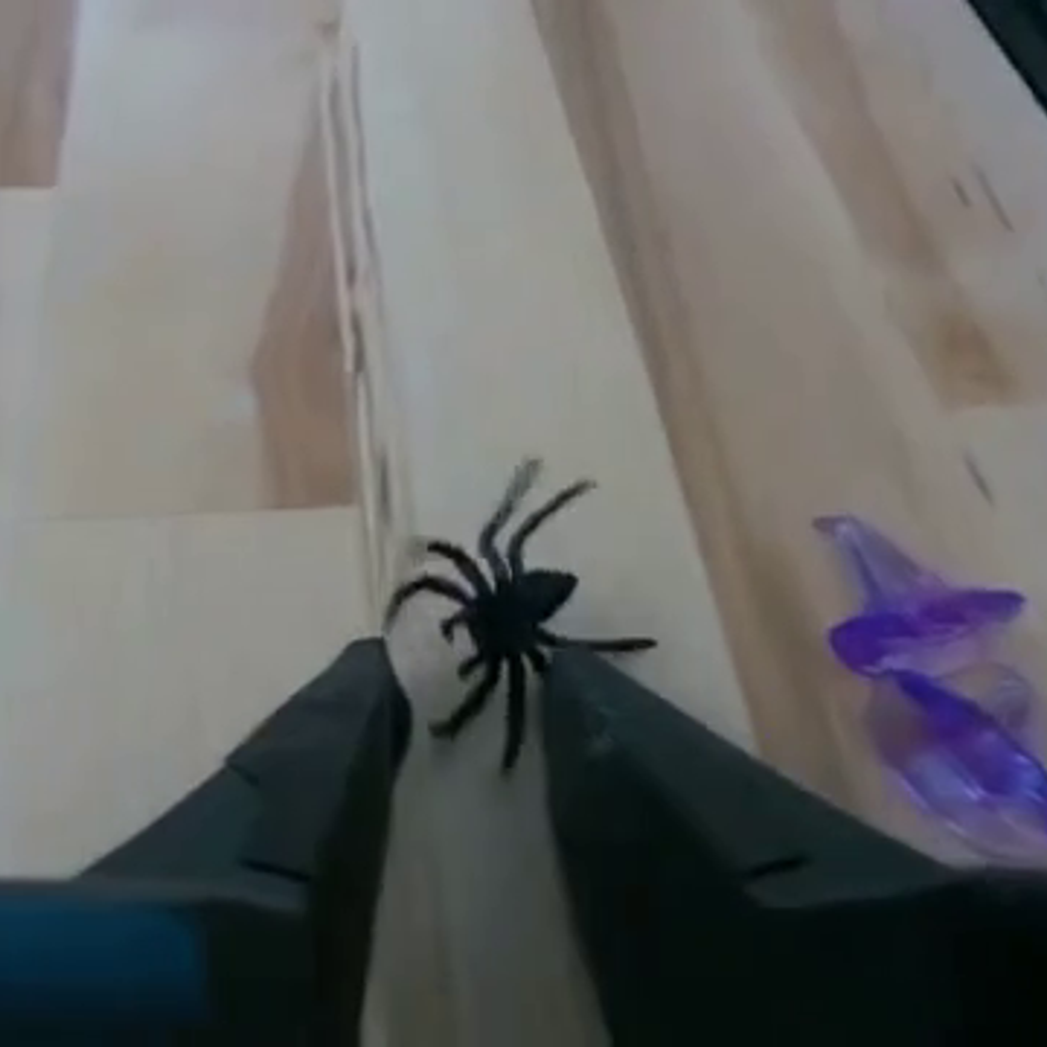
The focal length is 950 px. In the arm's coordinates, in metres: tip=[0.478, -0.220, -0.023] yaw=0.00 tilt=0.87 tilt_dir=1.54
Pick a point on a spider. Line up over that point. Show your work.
Spider: pixel (504, 609)
Spot straight below the gripper: (471, 705)
Offset right in the image ≈ 0.004 m
Offset up in the image ≈ 0.012 m
Image right, in the arm's axes = (cos(yaw), sin(yaw)) = (cos(0.00), sin(0.00)) = (1.000, 0.000)
Image up, in the arm's axes = (-sin(yaw), cos(yaw)) = (0.000, 1.000)
Move = offset right · image right + offset up · image up = 0.004 · (1.000, 0.000) + 0.012 · (0.000, 1.000) = (0.004, 0.012) m
New position = tip + move = (0.478, -0.220) + (0.004, 0.012) = (0.482, -0.208) m
Distance to move = √(0.004² + 0.012²) = 0.013 m
Lined up before the move (within 0.02 m)? 0.013 < 0.02, so yes
